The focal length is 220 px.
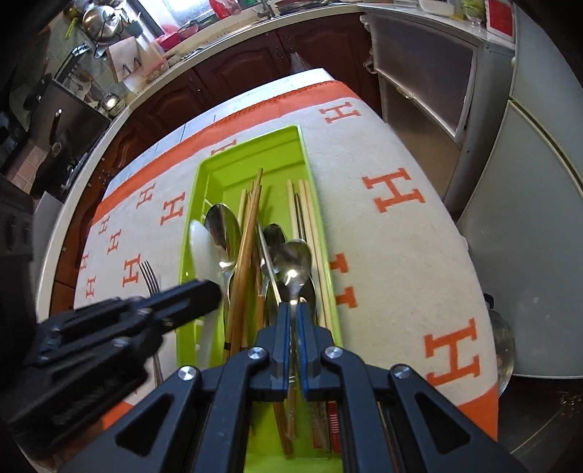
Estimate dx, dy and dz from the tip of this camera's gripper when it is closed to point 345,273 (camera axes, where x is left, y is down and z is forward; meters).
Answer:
(-0.040, -0.019, 0.040)

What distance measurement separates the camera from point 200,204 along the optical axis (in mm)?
205

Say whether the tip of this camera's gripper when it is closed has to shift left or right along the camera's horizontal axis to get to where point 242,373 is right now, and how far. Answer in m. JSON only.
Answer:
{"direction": "left", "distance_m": 0.018}

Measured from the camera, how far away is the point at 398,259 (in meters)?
0.159

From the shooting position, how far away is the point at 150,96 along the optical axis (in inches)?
25.57

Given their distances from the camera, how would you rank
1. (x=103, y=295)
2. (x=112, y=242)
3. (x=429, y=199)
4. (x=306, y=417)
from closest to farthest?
(x=306, y=417) → (x=429, y=199) → (x=103, y=295) → (x=112, y=242)

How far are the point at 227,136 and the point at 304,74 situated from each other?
22.7cm

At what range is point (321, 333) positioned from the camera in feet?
0.311

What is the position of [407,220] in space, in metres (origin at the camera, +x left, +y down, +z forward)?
(-0.097, -0.025, 0.168)

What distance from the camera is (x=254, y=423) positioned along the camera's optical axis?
0.138 m

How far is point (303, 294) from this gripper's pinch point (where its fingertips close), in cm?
1.2

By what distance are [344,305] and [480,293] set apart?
0.113 meters

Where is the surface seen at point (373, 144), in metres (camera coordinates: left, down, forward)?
(-0.089, -0.116, 0.213)

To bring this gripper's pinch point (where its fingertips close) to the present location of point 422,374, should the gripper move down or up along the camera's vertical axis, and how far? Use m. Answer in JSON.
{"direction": "down", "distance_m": 0.050}

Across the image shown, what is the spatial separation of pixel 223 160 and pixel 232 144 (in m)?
0.096

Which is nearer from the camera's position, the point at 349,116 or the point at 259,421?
the point at 259,421

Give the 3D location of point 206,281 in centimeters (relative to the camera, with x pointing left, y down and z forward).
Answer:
(5.0, 1.8, 12.2)

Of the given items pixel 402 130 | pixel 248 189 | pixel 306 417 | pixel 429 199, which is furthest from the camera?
pixel 402 130

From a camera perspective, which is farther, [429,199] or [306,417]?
[429,199]

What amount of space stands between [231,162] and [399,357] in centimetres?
24.1

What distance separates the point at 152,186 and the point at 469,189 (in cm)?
83.8

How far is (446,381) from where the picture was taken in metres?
0.109

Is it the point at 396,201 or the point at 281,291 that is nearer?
the point at 281,291

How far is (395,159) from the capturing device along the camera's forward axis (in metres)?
0.196

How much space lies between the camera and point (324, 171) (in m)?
0.217

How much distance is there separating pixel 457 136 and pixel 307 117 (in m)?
0.447

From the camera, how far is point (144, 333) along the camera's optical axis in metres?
0.077
